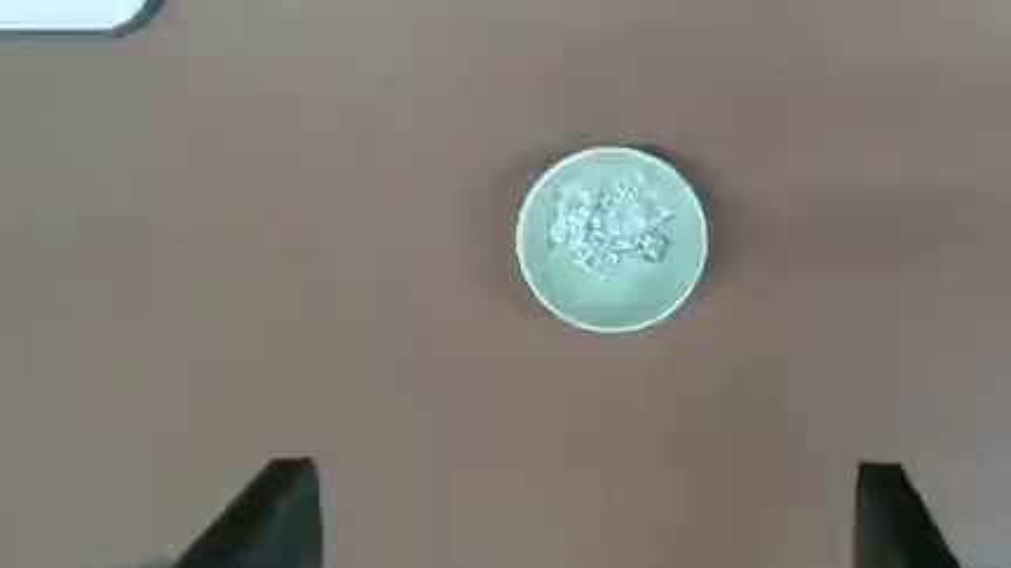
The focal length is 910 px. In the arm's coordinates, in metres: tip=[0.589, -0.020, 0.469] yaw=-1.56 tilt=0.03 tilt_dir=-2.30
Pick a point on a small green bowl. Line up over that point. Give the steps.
Small green bowl: pixel (599, 296)
Going straight down, the gripper lands at: (623, 157)
Offset right in the picture ≈ -0.017 m
Offset up in the picture ≈ -0.092 m
Picture right, in the arm's axes = (cos(yaw), sin(yaw)) = (cos(-1.56), sin(-1.56)) = (0.011, -1.000)
Picture up, in the arm's axes = (-sin(yaw), cos(yaw)) = (1.000, 0.011)
Move = offset right × picture right + offset up × picture up = -0.017 × (0.011, -1.000) + (-0.092) × (1.000, 0.011) = (-0.092, 0.016) m
New position = tip + move = (0.589, -0.020) + (-0.092, 0.016) = (0.497, -0.004) m
Length of the move = √((-0.092)² + 0.016²) = 0.093 m
Lined up before the move (within 0.02 m)? 0.093 ≥ 0.02, so no
